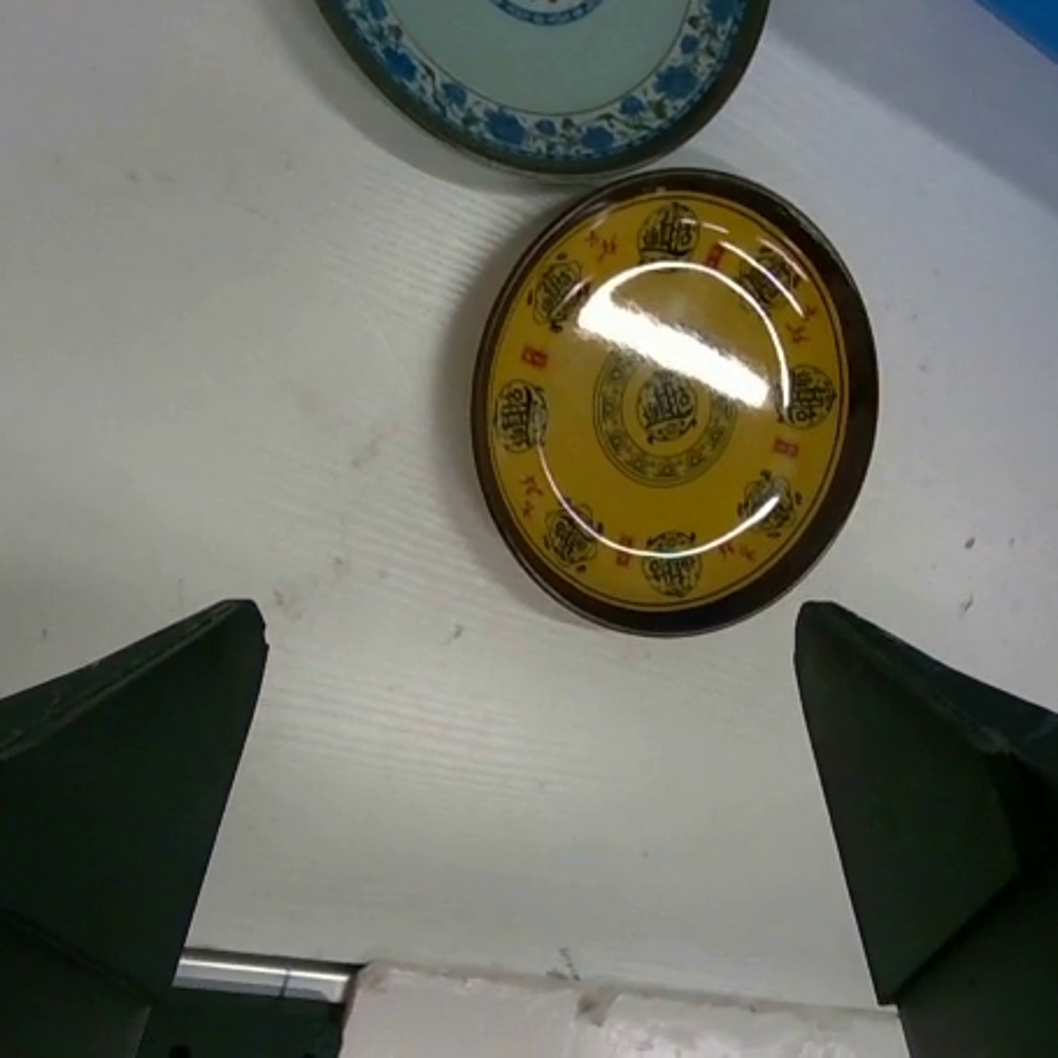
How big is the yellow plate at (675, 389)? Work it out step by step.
Real span ≈ 14.9 cm
Edge pixels: (675, 170), (675, 633)
Apparent span = 633 - 170 = 463 px
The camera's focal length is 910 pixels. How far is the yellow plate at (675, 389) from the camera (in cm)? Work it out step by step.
Depth = focal length · real span / apparent span = 910 · 14.9 / 463 = 29.3 cm
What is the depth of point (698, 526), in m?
0.317
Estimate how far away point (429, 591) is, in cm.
28.6
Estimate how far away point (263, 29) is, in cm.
24.2
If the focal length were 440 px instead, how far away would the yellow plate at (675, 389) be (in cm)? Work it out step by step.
Depth = focal length · real span / apparent span = 440 · 14.9 / 463 = 14.2 cm
